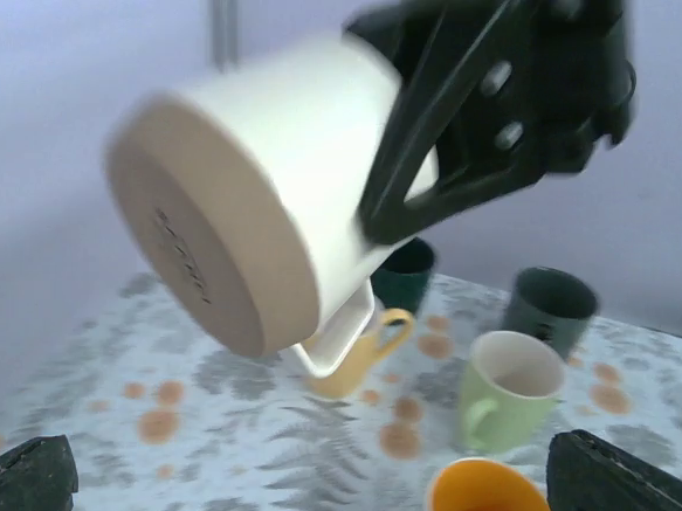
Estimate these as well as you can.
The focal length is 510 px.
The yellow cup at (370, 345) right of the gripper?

yes

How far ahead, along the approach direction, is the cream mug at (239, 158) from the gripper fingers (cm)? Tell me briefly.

Approx. 5.7 cm.

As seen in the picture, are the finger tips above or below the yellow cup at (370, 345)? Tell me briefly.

In the picture, the finger tips are below the yellow cup at (370, 345).

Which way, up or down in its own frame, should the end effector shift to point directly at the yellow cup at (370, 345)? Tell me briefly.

Move the gripper down.

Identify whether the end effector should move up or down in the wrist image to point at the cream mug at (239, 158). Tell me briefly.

Shift up.

